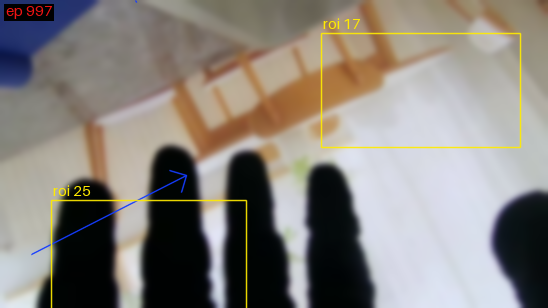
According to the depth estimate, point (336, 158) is 17.3 inches from the camera.
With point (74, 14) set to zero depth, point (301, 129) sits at 9.4 inches.
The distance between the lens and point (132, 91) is 16.9 inches.
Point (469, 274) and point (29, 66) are 17.9 inches apart.
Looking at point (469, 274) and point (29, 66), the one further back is point (469, 274).
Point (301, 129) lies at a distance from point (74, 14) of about 11.4 inches.
